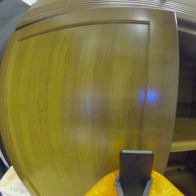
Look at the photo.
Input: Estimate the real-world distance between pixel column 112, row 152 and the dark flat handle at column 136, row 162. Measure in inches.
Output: 2.1 inches
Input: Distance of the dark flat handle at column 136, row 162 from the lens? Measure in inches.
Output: 4.3 inches
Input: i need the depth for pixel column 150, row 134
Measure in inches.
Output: 5.7 inches
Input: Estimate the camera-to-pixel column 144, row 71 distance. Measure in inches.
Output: 5.7 inches
